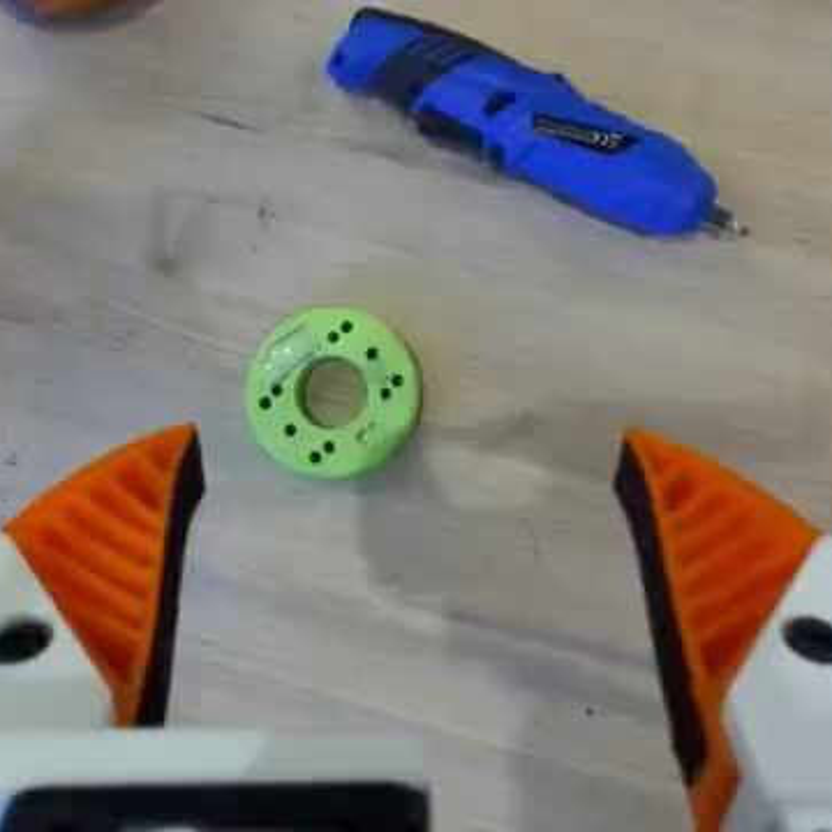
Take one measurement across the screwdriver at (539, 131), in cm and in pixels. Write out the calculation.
Real span: about 5.3 cm
Edges: (518, 178), (565, 78)
Apparent span = sqrt((565 - 518)^2 + (178 - 78)^2) = 110 px
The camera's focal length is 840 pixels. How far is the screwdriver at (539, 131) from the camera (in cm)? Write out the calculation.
Depth = focal length * real span / apparent span = 840 * 5.3 / 110 = 40.5 cm
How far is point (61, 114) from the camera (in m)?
0.468
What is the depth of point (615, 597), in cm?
44.9
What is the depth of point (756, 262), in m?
0.443
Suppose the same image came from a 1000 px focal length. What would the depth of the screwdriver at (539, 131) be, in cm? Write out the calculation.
Depth = focal length * real span / apparent span = 1000 * 5.3 / 110 = 48.2 cm
